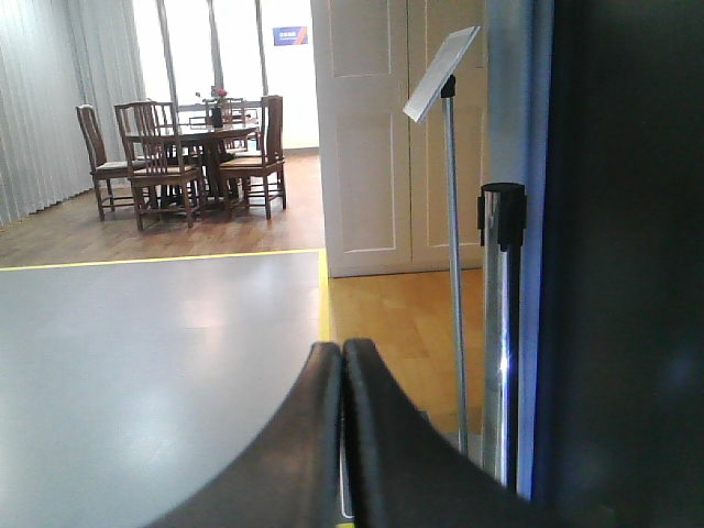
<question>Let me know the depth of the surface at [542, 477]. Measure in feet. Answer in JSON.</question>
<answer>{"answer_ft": 4.0}</answer>
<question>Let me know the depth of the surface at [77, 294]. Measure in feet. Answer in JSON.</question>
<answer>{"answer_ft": 10.3}</answer>
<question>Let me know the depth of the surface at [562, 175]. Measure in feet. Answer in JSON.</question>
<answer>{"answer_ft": 3.0}</answer>
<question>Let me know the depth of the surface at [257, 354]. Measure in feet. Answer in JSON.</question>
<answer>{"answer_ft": 7.6}</answer>
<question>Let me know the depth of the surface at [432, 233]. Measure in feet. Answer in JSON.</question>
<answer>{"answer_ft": 9.7}</answer>
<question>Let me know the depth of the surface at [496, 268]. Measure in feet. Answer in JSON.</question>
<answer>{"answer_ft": 3.0}</answer>
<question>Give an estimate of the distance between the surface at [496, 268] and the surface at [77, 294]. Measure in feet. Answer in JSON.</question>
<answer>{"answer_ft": 9.4}</answer>
